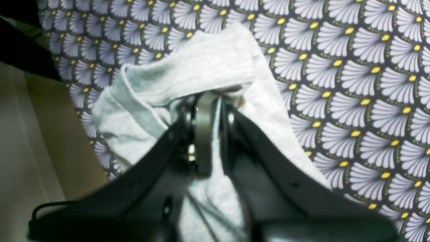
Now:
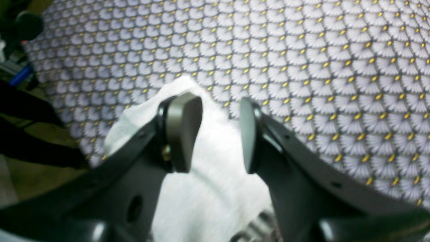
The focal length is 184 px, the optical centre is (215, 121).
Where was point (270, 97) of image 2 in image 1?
[377, 96]
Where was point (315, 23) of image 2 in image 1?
out of view
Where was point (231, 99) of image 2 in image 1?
[303, 81]
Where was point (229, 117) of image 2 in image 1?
[292, 112]
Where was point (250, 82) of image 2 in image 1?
[349, 57]
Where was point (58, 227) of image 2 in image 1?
on the gripper
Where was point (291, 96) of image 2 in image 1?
[418, 104]
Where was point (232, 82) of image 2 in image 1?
[315, 50]
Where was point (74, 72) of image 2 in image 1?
out of view
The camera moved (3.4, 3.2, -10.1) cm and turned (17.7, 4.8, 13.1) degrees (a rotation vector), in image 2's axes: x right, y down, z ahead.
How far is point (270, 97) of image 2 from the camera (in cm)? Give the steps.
In image 1: (377, 96)
Lens distortion: small
Corrected for the turn = (377, 96) rotated by (-17.7, -4.8, -13.1) degrees = (346, 121)
Disparity in x = 346 - 270 = 76 px
Pixels from centre = 346 - 215 = 131 px
Depth = (focal length · move right - pixels from centre · move ahead) / disparity = (184 · 3.4 - 131 · (-10.1)) / 76 = (625.6 - (-1323.1)) / 76 = 1948.7 / 76 = 25.6 cm
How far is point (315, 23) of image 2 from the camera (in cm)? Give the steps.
In image 1: out of view, so can't triangulate
Depth ≈ 27.1 cm
